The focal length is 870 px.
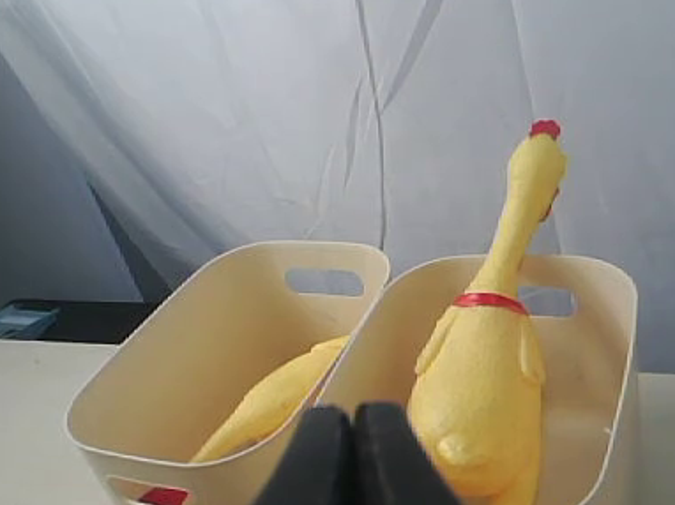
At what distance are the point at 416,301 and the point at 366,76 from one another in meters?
0.257

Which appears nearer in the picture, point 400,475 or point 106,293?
point 400,475

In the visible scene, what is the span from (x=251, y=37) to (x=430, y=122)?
19.2 centimetres

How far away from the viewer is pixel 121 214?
3.989 feet

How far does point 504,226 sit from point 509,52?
0.200 meters

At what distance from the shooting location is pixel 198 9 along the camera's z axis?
0.843 m

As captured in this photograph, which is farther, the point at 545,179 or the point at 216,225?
the point at 216,225

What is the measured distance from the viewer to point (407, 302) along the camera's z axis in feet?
2.104

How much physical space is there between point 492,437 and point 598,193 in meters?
0.330

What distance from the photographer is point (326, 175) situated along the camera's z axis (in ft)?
2.944

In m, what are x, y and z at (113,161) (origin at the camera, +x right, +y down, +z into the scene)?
(-0.290, -0.118, 1.135)

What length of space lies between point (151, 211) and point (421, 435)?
0.727 meters

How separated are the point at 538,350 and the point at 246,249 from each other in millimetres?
278

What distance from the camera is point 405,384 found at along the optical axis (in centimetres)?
63.2

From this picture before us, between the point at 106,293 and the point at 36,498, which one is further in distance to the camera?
the point at 106,293

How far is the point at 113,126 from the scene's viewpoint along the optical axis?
102.5 cm

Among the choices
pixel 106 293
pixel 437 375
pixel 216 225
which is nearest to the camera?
pixel 437 375

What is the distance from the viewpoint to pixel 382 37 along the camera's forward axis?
774mm

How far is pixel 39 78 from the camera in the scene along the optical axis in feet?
3.585

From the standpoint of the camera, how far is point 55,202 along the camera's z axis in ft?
4.243

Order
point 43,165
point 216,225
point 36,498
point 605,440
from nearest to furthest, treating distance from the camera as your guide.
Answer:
point 605,440 → point 36,498 → point 216,225 → point 43,165

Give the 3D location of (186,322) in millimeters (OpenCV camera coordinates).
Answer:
(-122, 57, 710)

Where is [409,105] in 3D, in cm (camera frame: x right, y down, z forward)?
(6.6, -13.7, 80.4)
